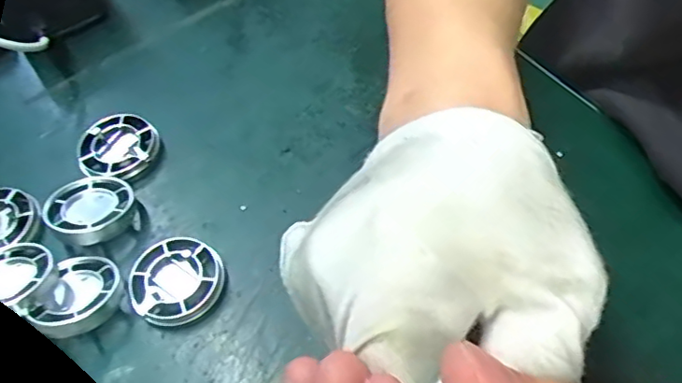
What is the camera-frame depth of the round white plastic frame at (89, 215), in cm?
27.3
